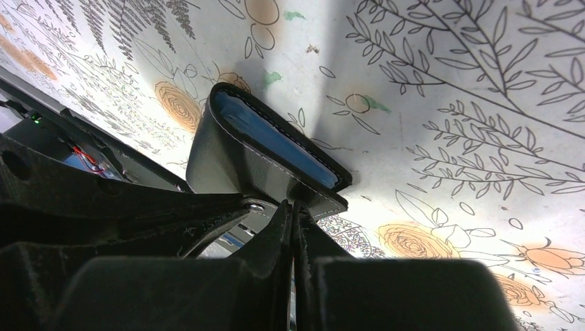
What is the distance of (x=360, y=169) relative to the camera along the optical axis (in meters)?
0.126

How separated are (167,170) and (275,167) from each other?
0.681ft

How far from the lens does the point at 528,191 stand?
91mm

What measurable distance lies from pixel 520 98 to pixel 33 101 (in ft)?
1.487

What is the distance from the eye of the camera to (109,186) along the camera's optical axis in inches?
3.89

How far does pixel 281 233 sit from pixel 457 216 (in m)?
0.070

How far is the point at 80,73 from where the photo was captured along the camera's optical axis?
215 mm

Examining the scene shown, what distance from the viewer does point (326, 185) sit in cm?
13.3

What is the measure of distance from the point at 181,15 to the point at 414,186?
112 mm

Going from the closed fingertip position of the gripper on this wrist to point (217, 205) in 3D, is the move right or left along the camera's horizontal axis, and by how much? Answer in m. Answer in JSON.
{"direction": "left", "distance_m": 0.037}

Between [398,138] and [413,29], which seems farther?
[398,138]

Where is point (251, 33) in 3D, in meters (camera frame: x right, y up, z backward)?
(-0.015, 0.047, -0.102)

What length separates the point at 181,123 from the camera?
187 millimetres

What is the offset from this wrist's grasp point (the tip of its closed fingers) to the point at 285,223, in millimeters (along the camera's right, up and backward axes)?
(-3, -2, 39)

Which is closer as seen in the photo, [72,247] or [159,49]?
[72,247]

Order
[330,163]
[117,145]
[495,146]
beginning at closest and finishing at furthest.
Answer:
[495,146] → [330,163] → [117,145]

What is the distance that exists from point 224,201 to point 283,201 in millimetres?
30

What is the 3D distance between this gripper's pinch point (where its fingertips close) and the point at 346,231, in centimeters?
4.6

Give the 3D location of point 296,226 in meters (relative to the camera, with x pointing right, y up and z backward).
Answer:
(0.000, -0.021, -0.108)

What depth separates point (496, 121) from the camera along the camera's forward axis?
8.0cm

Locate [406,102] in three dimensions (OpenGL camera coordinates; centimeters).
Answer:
(3.4, 2.0, -9.0)

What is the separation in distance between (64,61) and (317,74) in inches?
8.38

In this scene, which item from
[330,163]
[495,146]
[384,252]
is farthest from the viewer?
[384,252]

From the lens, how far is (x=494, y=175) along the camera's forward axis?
93mm

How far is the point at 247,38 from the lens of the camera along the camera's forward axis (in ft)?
0.343

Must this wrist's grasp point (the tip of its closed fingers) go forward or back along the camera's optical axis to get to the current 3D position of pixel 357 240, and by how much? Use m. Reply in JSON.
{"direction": "forward", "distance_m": 0.030}

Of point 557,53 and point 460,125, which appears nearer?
point 557,53
